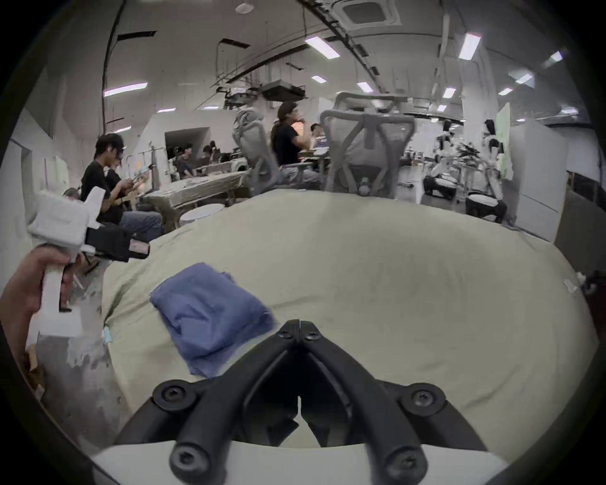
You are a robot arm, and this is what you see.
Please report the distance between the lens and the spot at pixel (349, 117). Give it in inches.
Roughly 27.7 inches from the viewpoint.

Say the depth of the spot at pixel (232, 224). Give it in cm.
Maybe 68.3 centimeters.

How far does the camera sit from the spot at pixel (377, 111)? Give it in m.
The camera is 0.658 meters from the spot at pixel (377, 111).

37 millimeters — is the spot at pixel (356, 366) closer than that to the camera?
no

